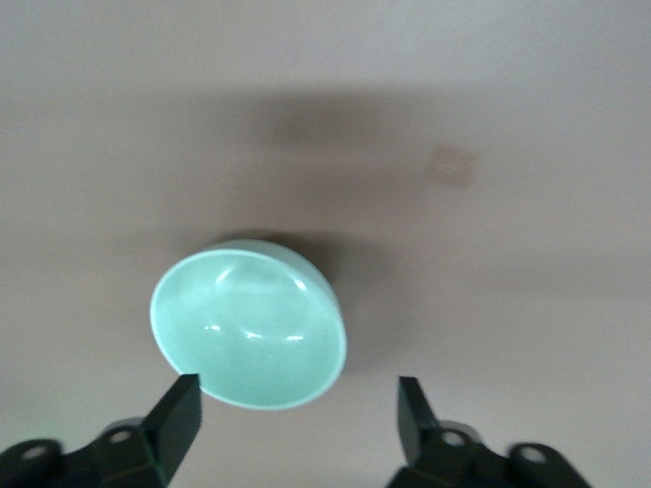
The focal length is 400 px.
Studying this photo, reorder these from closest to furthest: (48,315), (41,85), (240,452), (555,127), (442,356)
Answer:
1. (555,127)
2. (41,85)
3. (442,356)
4. (48,315)
5. (240,452)

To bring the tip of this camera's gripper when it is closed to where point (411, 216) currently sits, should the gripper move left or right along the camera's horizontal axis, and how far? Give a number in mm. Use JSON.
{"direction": "right", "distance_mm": 65}

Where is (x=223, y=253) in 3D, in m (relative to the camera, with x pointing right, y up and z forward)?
(-0.058, -0.004, 0.220)

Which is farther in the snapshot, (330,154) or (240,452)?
(240,452)

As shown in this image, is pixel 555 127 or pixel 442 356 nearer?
pixel 555 127

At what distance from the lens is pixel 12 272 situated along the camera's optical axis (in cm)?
32.1

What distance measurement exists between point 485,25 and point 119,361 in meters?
0.38

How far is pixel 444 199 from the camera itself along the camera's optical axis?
0.814 feet

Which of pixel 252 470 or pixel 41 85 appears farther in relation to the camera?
pixel 252 470

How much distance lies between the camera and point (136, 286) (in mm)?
311

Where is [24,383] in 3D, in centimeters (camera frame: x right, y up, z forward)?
(-29.9, -13.6, 38.5)

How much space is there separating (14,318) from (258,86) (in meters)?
0.31

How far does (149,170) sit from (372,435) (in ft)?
0.95

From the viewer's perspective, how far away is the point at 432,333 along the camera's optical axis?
295mm

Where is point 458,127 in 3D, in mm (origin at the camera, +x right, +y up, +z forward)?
(76, 69, 228)

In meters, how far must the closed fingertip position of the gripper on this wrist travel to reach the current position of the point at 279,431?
0.24

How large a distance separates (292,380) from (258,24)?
220 millimetres

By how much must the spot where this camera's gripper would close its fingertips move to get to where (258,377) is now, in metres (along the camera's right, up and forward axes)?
(-0.037, -0.032, 0.108)

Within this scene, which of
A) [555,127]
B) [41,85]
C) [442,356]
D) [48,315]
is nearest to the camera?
[555,127]

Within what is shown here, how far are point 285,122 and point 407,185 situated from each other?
0.278 ft

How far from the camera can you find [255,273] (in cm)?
28.0

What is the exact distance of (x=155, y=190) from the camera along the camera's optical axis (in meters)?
0.27

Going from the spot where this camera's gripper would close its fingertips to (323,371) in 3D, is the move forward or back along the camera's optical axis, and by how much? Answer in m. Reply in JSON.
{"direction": "forward", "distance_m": 0.088}

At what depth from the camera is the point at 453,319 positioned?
28.7 cm

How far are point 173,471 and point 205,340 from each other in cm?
15.2

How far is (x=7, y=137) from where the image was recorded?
267mm

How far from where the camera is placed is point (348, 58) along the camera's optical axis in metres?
0.22
